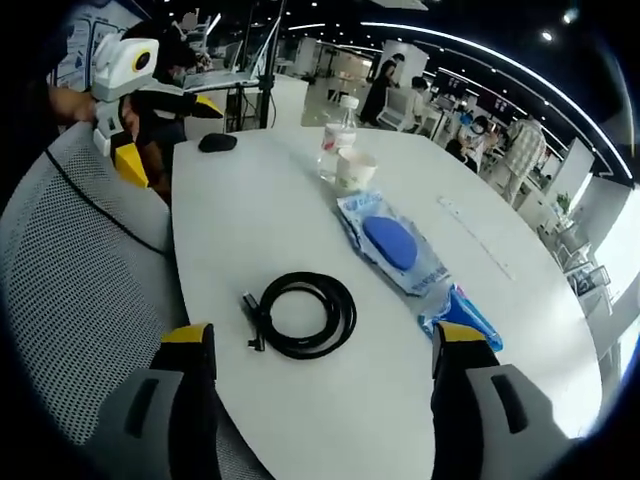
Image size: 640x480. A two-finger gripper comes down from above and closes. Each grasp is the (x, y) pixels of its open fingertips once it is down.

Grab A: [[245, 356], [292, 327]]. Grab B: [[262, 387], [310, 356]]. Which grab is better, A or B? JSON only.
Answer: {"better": "A", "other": "finger_hits_object"}

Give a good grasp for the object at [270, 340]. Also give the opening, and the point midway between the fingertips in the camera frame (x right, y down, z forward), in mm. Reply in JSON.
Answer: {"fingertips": [[312, 320], [336, 360]], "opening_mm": 53, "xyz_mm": [1, 113, 209]}

